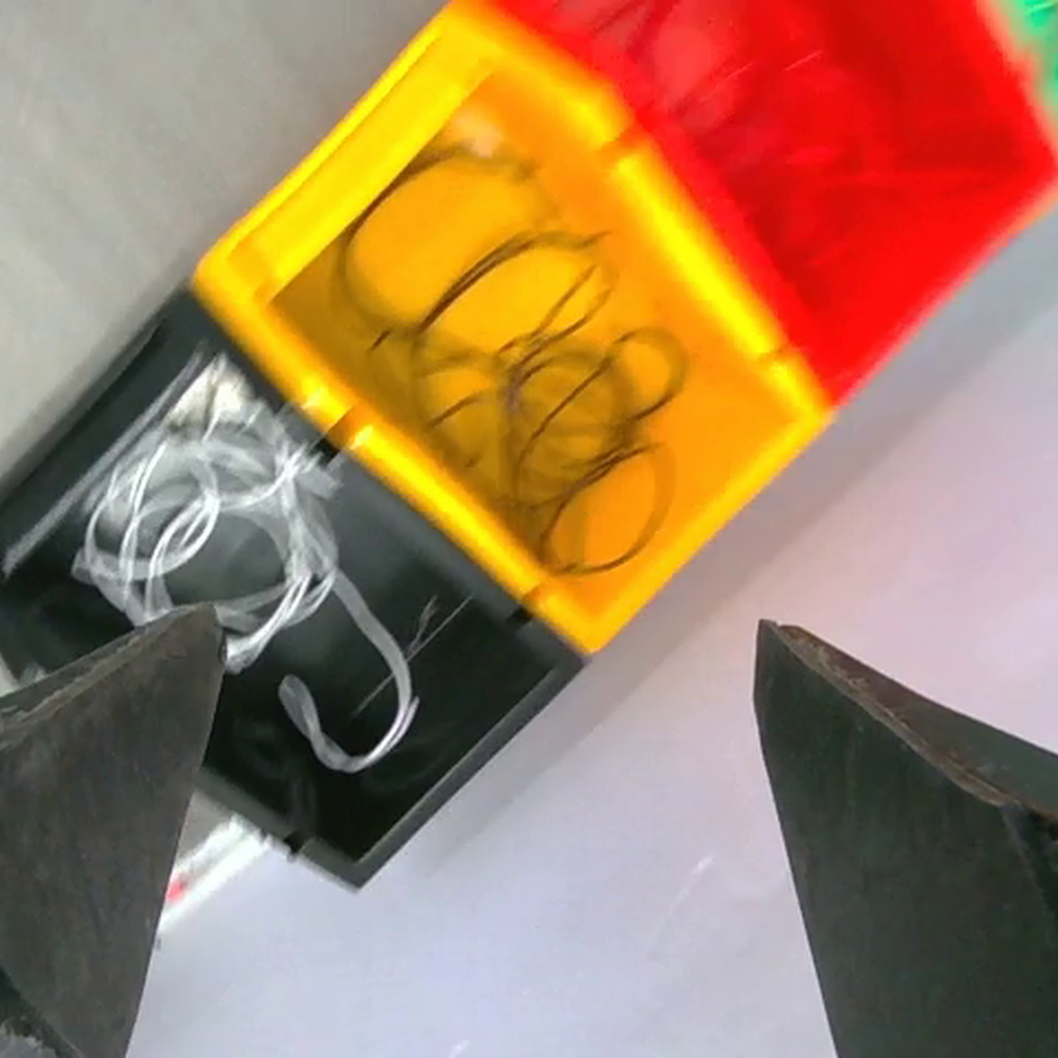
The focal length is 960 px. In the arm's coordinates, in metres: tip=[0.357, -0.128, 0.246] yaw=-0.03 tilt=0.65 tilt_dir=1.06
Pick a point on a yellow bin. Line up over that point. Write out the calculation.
Yellow bin: at (322, 155)
Going straight down, the gripper lands at: (325, 439)
Error right in the image ~ 0.010 m
Error up in the image ~ 0.081 m
Image right, in the arm's axes = (cos(yaw), sin(yaw)) = (cos(-0.03), sin(-0.03)) = (1.000, -0.030)
Image up, in the arm's axes = (-sin(yaw), cos(yaw)) = (0.030, 1.000)
Move = error right * image right + error up * image up = 0.010 * (1.000, -0.030) + 0.081 * (0.030, 1.000) = (0.012, 0.081) m
New position = tip + move = (0.357, -0.128) + (0.012, 0.081) = (0.369, -0.047) m
Distance to move = sqrt(0.012**2 + 0.081**2) = 0.082 m
Lined up before the move (within 0.02 m)? 0.082 >= 0.02, so no
